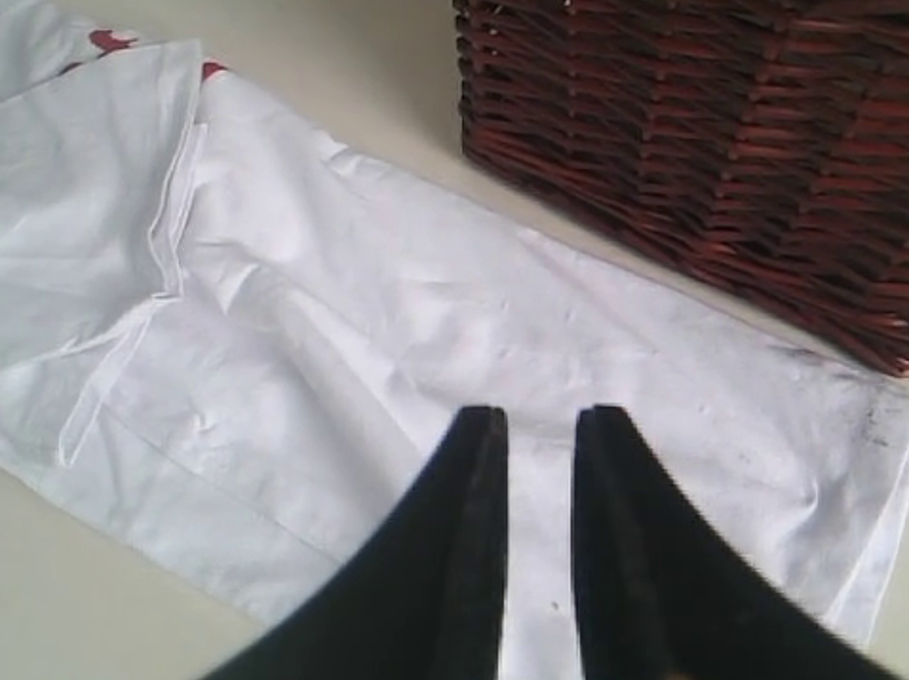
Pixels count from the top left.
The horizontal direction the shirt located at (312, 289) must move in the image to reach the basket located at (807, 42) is right.
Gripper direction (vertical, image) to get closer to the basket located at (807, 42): up.
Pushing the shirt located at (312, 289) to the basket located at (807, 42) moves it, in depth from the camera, closer
